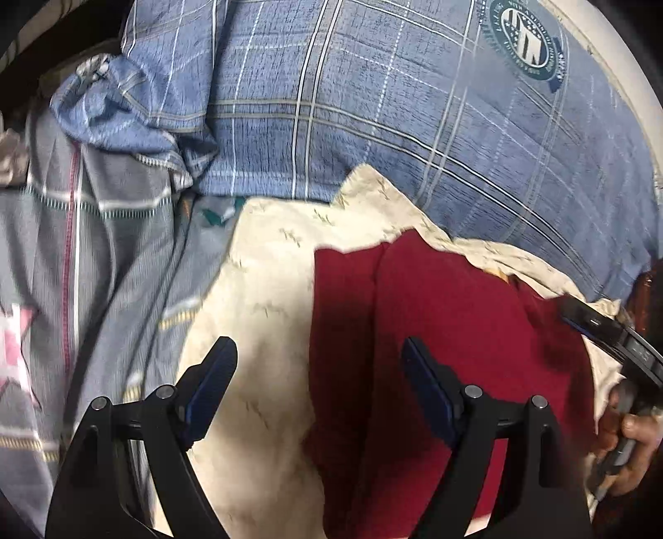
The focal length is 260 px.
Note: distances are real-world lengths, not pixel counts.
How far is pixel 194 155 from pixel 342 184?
0.557ft

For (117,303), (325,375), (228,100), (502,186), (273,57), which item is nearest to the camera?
(325,375)

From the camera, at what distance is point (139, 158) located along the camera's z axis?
194 millimetres

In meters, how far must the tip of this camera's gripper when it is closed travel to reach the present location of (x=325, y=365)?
0.023

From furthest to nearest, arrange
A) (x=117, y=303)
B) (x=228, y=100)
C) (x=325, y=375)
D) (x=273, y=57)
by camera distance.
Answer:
(x=228, y=100) > (x=273, y=57) > (x=117, y=303) > (x=325, y=375)

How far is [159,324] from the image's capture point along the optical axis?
0.165 meters

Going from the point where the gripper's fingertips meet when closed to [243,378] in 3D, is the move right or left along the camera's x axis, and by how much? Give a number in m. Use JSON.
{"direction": "left", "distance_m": 0.047}

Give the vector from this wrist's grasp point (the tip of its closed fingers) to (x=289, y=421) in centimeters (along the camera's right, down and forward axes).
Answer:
(-1.8, 5.6, 0.4)

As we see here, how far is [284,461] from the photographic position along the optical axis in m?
0.121

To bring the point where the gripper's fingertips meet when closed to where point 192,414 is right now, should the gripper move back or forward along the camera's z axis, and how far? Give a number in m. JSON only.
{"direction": "back", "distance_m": 0.068}

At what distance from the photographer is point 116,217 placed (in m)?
0.167

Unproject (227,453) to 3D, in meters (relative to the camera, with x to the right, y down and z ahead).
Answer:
(-0.056, 0.110, 0.118)

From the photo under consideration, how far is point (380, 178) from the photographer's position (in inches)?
9.30

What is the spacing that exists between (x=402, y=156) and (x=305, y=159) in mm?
102

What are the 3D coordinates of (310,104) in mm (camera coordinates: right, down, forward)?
(-9, -164, 213)

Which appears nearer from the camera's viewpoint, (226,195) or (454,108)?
(454,108)

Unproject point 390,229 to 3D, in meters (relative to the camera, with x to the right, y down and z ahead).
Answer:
(0.071, -0.042, 0.249)

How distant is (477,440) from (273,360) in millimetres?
131

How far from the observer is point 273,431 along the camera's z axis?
13.0cm

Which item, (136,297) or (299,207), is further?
(299,207)

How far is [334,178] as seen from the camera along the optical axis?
0.875 feet

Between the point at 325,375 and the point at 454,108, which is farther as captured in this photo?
the point at 454,108

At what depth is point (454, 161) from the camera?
0.231m

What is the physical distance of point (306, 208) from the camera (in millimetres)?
256

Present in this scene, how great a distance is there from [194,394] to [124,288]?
0.166 m

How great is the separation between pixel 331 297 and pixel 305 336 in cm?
3.3

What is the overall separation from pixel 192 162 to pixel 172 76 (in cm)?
10.9
